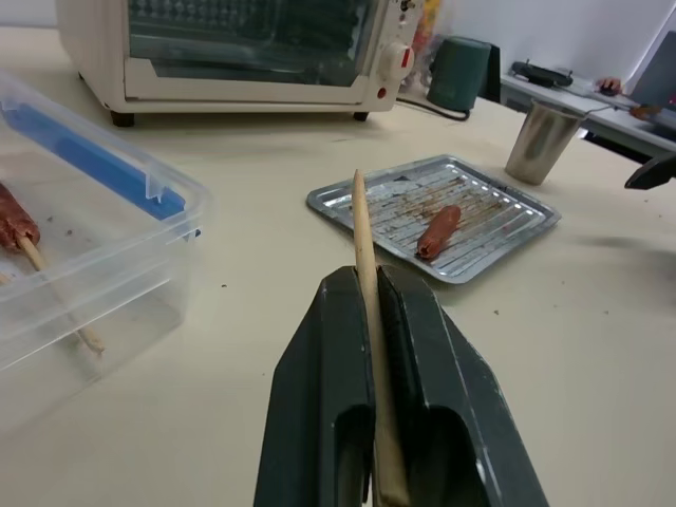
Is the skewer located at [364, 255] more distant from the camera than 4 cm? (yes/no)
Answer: yes
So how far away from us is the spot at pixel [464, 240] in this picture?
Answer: The camera sees the spot at pixel [464, 240] at a depth of 33.3 cm.
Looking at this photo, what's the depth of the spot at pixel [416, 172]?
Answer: Seen from the camera, the spot at pixel [416, 172] lies at a depth of 42.8 cm.
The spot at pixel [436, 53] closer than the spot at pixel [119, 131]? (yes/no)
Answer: no
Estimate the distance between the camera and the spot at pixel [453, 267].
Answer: Relative to the camera, the spot at pixel [453, 267] sits at a depth of 29.4 cm.
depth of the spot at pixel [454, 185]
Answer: From the lens, the spot at pixel [454, 185] is about 42.6 cm away.
